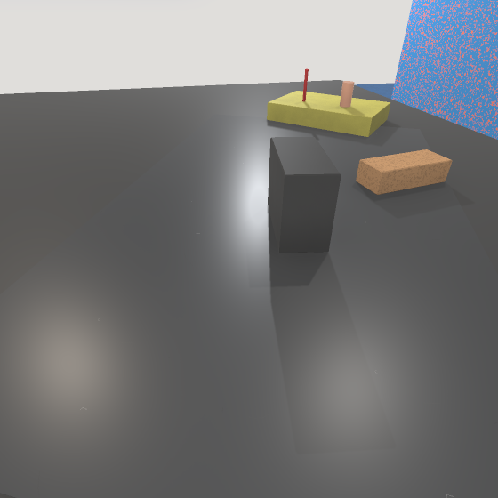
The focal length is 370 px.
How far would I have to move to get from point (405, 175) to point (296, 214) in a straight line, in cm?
16.0
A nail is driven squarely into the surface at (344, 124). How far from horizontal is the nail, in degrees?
0
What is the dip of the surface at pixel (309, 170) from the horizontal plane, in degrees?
1
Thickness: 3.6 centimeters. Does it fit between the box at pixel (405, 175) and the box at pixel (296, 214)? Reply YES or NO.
YES
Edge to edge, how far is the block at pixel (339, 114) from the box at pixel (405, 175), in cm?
11.8
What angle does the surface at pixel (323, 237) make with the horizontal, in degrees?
90
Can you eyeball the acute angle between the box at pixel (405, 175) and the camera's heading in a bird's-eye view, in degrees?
67
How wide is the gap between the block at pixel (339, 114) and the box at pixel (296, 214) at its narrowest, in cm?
22.5
